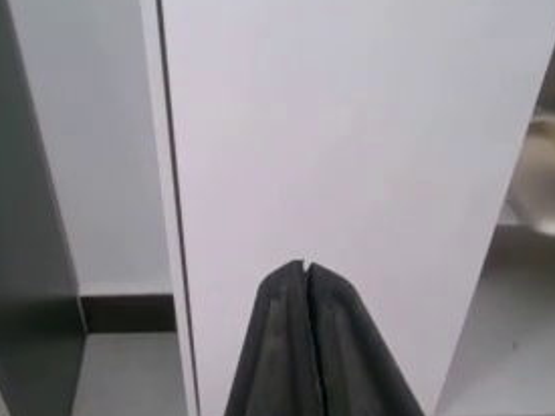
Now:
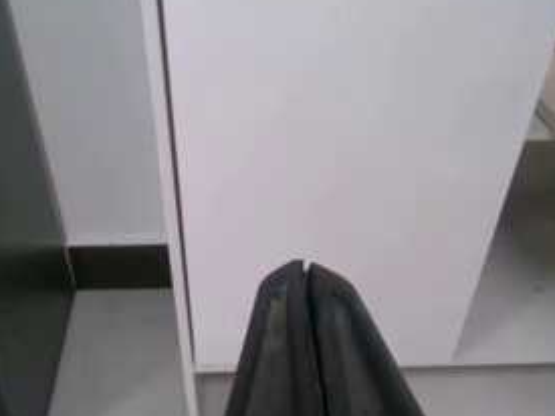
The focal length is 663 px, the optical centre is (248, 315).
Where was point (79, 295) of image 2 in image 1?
[90, 339]
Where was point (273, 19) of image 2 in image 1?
[271, 145]
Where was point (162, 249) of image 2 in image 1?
[168, 294]
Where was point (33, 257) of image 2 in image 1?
[48, 305]
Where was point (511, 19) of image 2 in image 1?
[478, 144]
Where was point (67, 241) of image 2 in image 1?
[80, 290]
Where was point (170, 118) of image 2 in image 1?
[181, 220]
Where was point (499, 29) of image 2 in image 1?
[468, 151]
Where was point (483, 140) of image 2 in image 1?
[456, 237]
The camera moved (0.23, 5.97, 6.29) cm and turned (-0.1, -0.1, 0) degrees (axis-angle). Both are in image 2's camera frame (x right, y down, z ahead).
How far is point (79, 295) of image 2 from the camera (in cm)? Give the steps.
In image 1: (90, 339)
Lens distortion: small
Corrected for the turn = (90, 339) rotated by (0.1, 0.1, 0) degrees = (91, 338)
Shift in y = 338 - 295 = 43 px
Pixels from centre = 338 - 315 = 23 px
Depth = (focal length * move down - pixels from centre * move ahead) / shift = (663 * 5.97 - 23 * 6.29) / 43 = (3958.11 - 144.67) / 43 = 3813.44 / 43 = 88.7 cm
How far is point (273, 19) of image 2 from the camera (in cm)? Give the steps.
In image 1: (271, 145)
Lens distortion: small
Corrected for the turn = (271, 145) rotated by (0.1, 0.1, 0) degrees = (272, 144)
Shift in y = 144 - 19 = 125 px
Pixels from centre = 144 - 315 = -171 px
Depth = (focal length * move down - pixels from centre * move ahead) / shift = (663 * 5.97 - (-171) * 6.29) / 125 = (3958.11 - (-1075.59)) / 125 = 5033.7 / 125 = 40.3 cm
